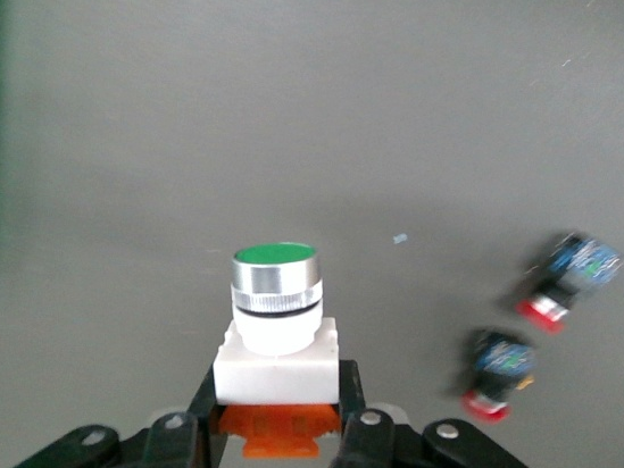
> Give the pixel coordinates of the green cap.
column 275, row 255
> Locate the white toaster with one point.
not found
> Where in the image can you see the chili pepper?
not found
